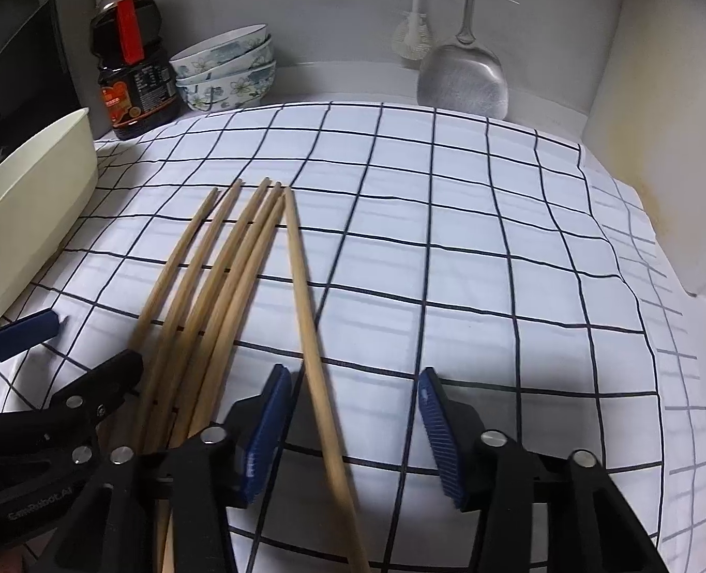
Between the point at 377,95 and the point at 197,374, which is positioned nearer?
the point at 197,374

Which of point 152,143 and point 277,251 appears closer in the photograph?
point 277,251

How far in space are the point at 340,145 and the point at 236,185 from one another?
0.087 metres

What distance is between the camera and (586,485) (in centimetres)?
4.9

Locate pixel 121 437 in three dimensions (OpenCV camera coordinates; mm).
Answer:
(-104, 66, 102)

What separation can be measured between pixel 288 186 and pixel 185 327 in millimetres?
119

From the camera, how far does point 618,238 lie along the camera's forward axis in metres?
0.186

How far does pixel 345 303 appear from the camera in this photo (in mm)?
149

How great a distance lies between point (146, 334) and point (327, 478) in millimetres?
112

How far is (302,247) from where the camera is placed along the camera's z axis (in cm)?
17.1

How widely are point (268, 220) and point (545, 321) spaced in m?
0.164

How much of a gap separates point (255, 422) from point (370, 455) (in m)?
0.050

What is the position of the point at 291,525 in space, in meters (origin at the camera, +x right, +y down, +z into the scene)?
(-0.022, 0.084, 0.088)

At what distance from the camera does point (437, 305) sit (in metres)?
0.148

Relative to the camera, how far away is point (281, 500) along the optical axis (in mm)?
94

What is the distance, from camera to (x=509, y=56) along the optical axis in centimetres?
27.8

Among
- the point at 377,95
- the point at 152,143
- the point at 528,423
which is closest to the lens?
the point at 528,423

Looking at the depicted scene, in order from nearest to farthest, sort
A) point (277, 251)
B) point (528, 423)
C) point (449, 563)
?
point (449, 563)
point (528, 423)
point (277, 251)

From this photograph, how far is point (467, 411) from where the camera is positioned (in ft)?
0.286

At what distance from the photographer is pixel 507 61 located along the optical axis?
284 millimetres

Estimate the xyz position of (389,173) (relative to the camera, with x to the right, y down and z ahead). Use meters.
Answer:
(0.026, -0.082, 0.218)

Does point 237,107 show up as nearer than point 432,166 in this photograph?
No
